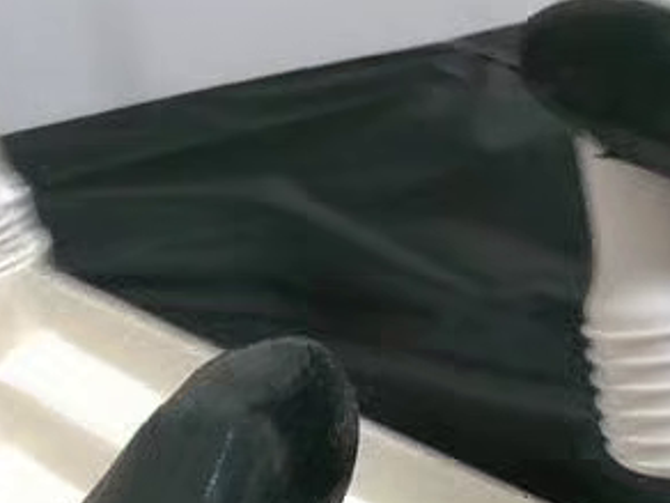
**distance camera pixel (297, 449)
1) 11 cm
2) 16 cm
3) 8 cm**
3

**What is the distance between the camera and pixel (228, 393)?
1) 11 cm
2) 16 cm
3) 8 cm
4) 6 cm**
3

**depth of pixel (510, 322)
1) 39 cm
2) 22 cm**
1

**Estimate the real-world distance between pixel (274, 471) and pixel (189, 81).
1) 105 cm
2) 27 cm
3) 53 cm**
3

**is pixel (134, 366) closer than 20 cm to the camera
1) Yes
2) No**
2

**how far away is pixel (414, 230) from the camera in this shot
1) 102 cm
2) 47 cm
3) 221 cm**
2

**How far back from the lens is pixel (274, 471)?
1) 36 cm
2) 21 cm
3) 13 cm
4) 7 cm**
4

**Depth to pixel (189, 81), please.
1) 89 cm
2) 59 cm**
2

